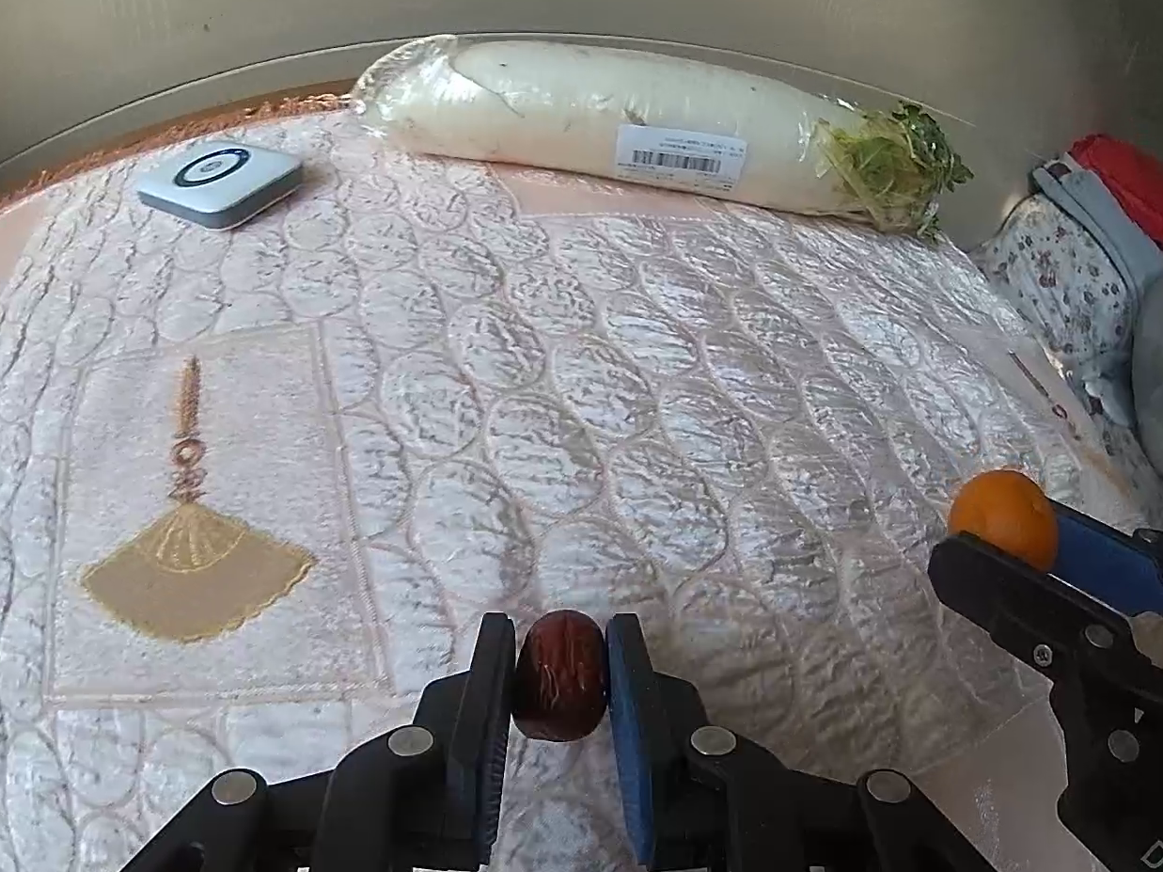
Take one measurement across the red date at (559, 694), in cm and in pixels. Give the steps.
Physical size ≈ 2.7 cm
Endpoints: (559, 610), (559, 740)
Size in pixels = 740 - 610 = 130 px
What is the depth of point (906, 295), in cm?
24.1
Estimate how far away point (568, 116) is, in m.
0.217
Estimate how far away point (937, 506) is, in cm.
17.5
